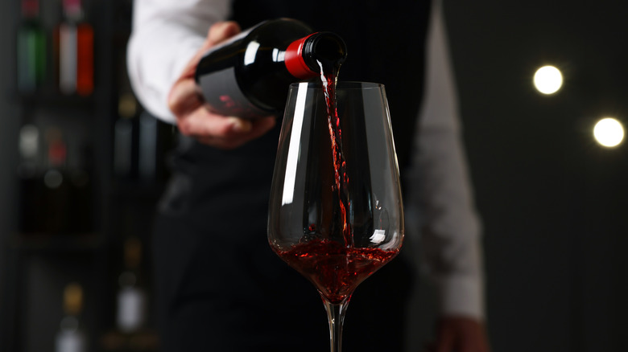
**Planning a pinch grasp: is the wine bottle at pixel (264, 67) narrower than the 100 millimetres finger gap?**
Yep

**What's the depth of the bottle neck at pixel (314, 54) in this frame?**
666 millimetres

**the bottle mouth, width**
30 millimetres

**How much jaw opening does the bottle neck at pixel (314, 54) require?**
29 millimetres

